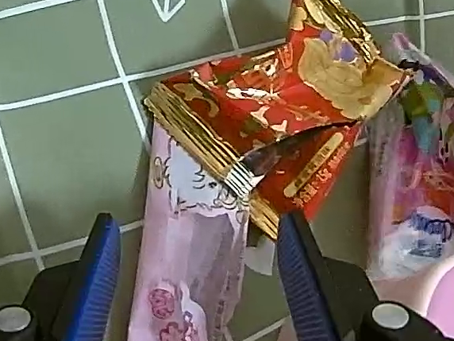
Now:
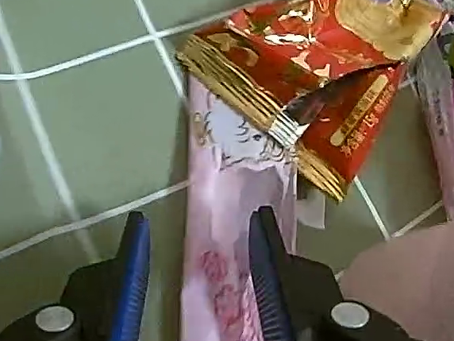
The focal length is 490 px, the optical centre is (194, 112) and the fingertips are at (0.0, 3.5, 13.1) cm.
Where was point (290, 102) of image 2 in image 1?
[246, 154]
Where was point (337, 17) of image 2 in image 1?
[300, 73]
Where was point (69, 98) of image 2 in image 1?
[37, 132]
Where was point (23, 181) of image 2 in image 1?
out of view
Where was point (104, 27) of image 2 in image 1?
[76, 66]
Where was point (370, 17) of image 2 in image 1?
[332, 75]
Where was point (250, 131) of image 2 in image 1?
[206, 179]
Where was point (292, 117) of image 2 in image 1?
[248, 167]
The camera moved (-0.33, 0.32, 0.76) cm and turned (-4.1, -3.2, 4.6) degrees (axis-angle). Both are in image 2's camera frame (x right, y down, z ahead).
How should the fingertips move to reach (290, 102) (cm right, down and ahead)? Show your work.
Match in image 1: (246, 154)
Lens distortion: small
Corrected for the turn = (246, 154) rotated by (4.1, 3.2, -4.6) degrees = (275, 114)
Shift in x = 275 - 290 = -15 px
Pixels from centre = 275 - 194 = 81 px
Depth = (focal length * move right - pixels from centre * move ahead) / shift = (490 * (-0.33) - 81 * 0.76) / (-15) = (-161.7 - 61.56) / (-15) = -223.26 / (-15) = 14.9 cm
Right of the camera = (x - centre x) * depth / focal length = (290 - 194) * 14.9 / 490 = 2.9 cm
Down from the camera = (y - centre y) * depth / focal length = (102 - 112) * 14.9 / 490 = -0.3 cm
Offset = (right, down, depth) - fingertips = (2.9, -0.3, 14.9) - (0.0, 3.5, 13.1) = (2.9, -3.8, 1.8) cm
Between the fingers? no
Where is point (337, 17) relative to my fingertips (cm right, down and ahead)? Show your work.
Match in image 1: (300, 73)
Lens distortion: too large to triangulate
Depth ~ 15.1 cm
Right of the camera ~ 4.6 cm
Down from the camera ~ -3.1 cm
Offset = (right, down, depth) - fingertips = (4.6, -3.1, 15.1) - (0.0, 3.5, 13.1) = (4.6, -6.6, 2.0) cm
Between the fingers? no
